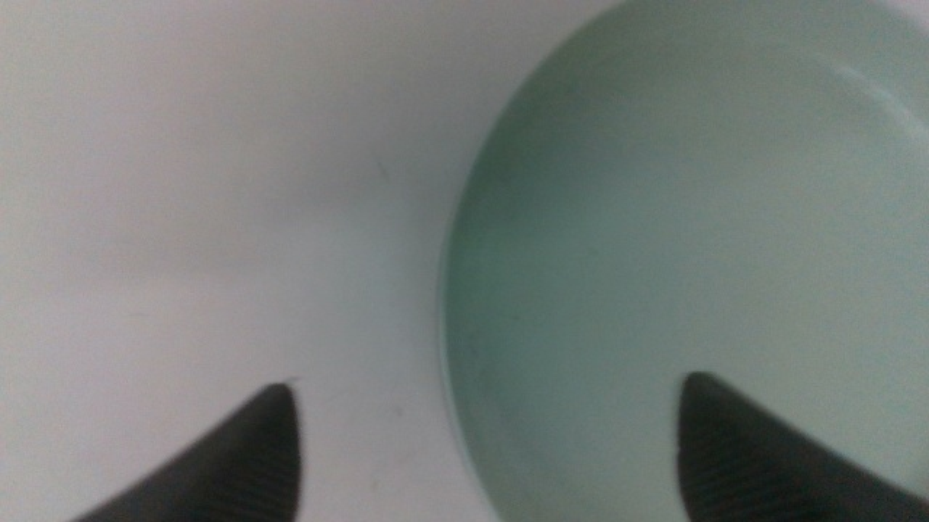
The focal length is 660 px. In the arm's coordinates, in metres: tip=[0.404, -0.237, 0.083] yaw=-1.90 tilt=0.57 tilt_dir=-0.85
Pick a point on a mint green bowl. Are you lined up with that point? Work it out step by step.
Mint green bowl: pixel (691, 229)
Going straight down, the gripper lands at: (412, 404)
Offset right in the picture ≈ 0.085 m
Offset up in the picture ≈ 0.048 m
Picture right, in the arm's axes = (cos(yaw), sin(yaw)) = (cos(-1.90), sin(-1.90)) = (-0.323, -0.946)
Picture up, in the arm's axes = (-sin(yaw), cos(yaw)) = (0.946, -0.323)
Move = offset right × picture right + offset up × picture up = 0.085 × (-0.323, -0.946) + 0.048 × (0.946, -0.323) = (0.018, -0.096) m
Goal = tip + move = (0.404, -0.237) + (0.018, -0.096) = (0.422, -0.333) m
Length of the move = √(0.018² + (-0.096)²) = 0.098 m
Lined up (within 0.02 m)? 0.098 ≥ 0.02, so no
